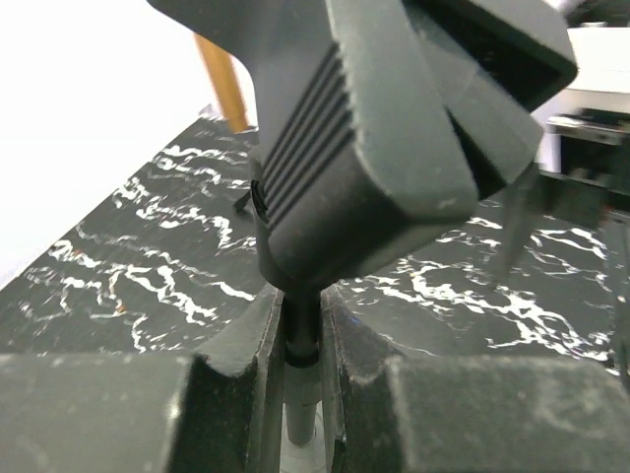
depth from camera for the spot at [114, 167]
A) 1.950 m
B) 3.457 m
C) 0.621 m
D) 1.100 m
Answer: C) 0.621 m
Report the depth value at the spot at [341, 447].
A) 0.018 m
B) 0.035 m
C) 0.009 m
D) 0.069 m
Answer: D) 0.069 m
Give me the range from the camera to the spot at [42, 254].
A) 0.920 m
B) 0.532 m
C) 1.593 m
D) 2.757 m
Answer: B) 0.532 m
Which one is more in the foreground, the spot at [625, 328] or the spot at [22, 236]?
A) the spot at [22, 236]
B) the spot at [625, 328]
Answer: B) the spot at [625, 328]
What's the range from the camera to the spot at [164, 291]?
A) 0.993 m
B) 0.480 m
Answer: B) 0.480 m
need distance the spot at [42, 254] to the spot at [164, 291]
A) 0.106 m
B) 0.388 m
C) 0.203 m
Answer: C) 0.203 m
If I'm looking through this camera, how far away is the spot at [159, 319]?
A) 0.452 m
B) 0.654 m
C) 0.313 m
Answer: A) 0.452 m
